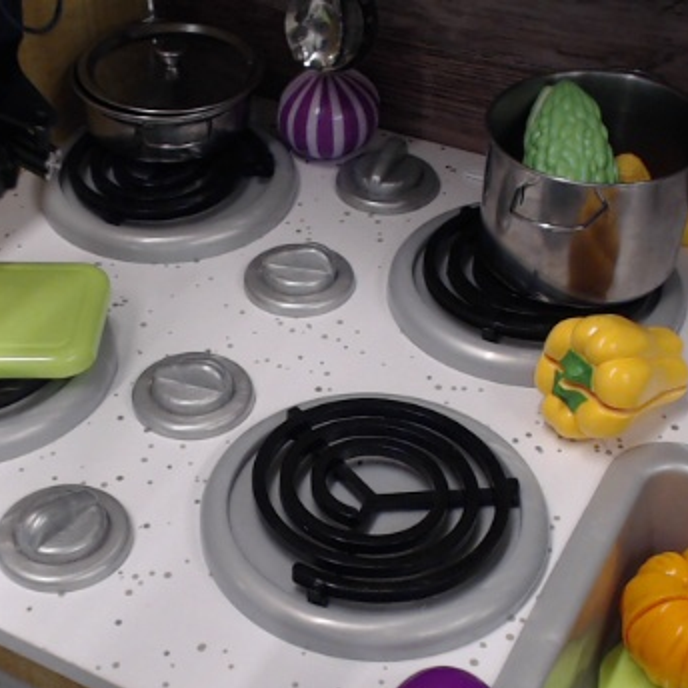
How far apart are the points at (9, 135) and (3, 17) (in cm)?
4.4
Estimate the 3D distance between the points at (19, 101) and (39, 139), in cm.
1.6
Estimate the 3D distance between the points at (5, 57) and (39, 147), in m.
0.039
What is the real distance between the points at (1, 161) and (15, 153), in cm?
0.8
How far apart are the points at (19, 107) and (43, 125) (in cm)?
1.3
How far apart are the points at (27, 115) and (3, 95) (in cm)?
1.4
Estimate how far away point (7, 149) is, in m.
0.481
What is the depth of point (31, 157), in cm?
47.7
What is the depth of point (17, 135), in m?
0.481
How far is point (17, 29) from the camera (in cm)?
47.8
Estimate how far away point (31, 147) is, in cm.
47.9
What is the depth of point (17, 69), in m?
0.474
